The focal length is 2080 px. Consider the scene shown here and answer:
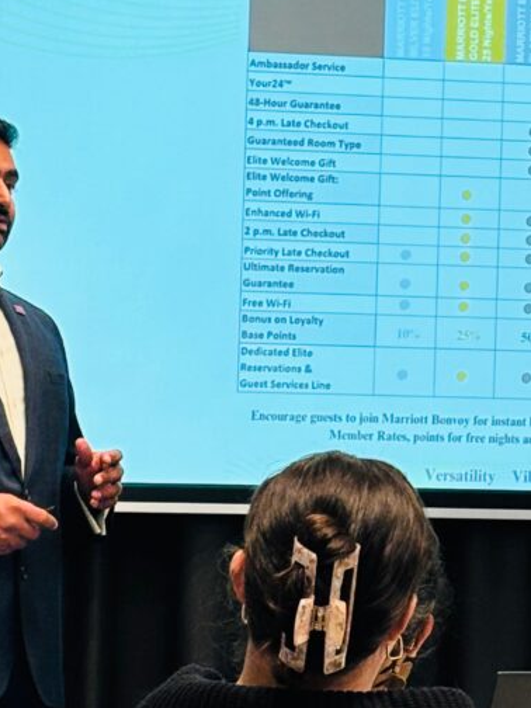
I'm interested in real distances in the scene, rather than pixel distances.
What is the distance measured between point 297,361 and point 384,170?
1.51 feet

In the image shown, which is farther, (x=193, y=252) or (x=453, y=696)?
(x=193, y=252)

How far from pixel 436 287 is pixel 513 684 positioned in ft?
5.89

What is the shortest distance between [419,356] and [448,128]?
0.50 meters

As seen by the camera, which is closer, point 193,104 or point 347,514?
point 347,514

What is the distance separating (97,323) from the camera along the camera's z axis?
4.43m

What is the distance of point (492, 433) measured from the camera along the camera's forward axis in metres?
4.57

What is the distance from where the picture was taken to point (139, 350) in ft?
14.6

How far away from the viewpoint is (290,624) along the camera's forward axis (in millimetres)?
2136

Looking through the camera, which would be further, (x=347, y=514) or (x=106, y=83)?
(x=106, y=83)

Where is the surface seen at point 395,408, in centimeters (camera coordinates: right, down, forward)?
(28, 12, 454)

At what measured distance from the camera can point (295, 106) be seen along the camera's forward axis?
4495 mm

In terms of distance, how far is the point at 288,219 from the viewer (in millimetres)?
4498

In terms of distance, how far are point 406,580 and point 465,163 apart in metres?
2.47

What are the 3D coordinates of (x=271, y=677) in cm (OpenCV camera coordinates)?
(1, 34, 217)

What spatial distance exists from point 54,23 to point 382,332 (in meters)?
0.97

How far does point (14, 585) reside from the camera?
372 cm

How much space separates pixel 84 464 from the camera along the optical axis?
3.84 metres

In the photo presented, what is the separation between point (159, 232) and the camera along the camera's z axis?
4.45 meters

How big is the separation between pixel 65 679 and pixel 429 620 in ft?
7.77

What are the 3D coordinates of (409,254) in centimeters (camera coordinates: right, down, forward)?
(32, -22, 455)
